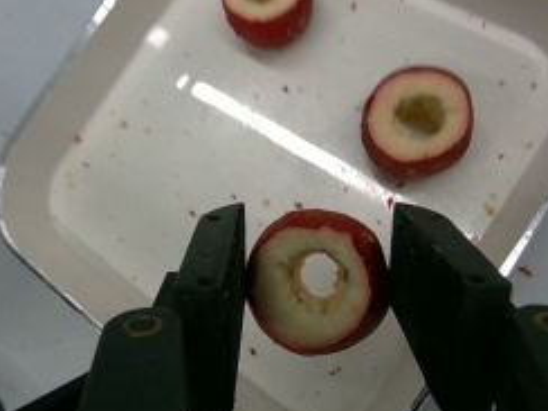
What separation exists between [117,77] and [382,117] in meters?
0.102

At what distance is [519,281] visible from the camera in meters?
0.133

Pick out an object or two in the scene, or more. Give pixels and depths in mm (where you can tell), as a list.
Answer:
- metal tray (30, 167): 171 mm
- cored red fruit ring (320, 279)

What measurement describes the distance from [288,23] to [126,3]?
0.062 meters

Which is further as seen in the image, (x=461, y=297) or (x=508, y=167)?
(x=508, y=167)

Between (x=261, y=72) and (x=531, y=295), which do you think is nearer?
(x=531, y=295)

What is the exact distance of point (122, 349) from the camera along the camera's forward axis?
6.0 centimetres

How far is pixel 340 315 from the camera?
0.274 ft

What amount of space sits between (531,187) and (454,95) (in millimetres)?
33

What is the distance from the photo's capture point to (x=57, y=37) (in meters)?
0.195

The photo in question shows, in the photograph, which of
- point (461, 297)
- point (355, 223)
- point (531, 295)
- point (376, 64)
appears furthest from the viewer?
point (376, 64)

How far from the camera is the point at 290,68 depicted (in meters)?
0.161

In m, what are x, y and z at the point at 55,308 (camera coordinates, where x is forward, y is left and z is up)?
(0.169, 0.076, -0.036)

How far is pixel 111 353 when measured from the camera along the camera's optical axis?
0.194 feet

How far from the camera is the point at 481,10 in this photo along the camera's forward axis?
146mm

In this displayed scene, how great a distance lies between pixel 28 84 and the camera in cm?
19.4

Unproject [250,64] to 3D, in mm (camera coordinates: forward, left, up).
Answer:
(166, 8, 48)

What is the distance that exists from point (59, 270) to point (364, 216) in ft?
0.320
